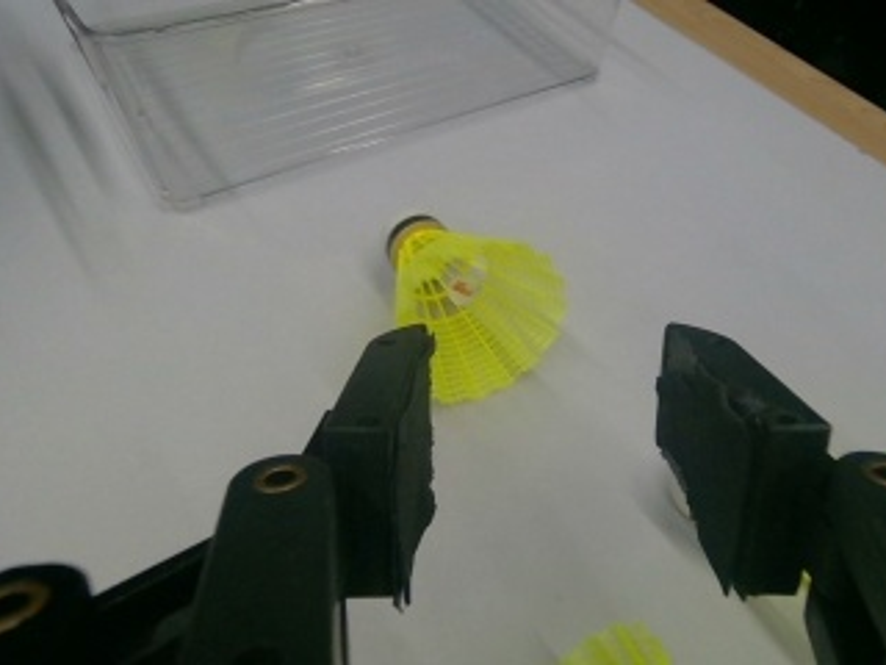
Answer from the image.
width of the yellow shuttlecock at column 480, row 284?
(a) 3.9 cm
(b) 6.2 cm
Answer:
b
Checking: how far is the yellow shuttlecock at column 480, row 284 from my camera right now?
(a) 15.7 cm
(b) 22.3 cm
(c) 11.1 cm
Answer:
b
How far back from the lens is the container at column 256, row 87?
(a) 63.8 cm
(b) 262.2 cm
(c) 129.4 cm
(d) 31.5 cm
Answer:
d
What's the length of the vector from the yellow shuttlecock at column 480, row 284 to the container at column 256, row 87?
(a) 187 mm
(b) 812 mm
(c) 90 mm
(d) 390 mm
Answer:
a
